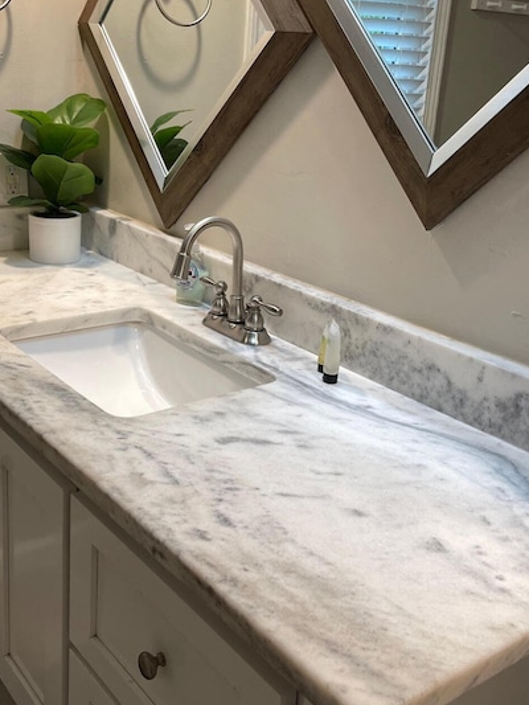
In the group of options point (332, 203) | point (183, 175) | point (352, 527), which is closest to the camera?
point (352, 527)

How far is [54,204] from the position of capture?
6.18ft

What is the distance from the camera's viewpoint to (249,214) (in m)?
1.60

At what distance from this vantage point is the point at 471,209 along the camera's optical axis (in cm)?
120

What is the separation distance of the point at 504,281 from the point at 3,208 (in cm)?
124

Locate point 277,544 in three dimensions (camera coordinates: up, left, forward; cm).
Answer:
(-20, -1, 90)

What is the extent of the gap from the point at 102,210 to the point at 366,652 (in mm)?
1461

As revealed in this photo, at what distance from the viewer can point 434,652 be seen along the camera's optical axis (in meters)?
0.75

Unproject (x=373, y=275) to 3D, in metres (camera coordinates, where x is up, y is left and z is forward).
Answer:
(0.13, -0.18, 1.38)

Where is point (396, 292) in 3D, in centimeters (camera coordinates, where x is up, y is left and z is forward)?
(9, -21, 134)

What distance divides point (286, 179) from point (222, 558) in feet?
2.73

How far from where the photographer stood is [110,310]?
161 cm

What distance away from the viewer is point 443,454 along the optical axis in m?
1.14

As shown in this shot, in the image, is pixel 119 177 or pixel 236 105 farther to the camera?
pixel 119 177

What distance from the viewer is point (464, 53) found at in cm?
116

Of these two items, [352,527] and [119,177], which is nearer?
[352,527]

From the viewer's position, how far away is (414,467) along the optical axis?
1.09 meters

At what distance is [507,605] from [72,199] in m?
1.37

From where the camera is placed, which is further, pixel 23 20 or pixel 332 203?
pixel 23 20

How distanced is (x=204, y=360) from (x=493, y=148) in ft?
2.02

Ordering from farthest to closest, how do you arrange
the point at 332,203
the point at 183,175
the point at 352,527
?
the point at 183,175
the point at 332,203
the point at 352,527

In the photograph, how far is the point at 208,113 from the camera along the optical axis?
5.36ft

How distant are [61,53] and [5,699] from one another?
1.43 m
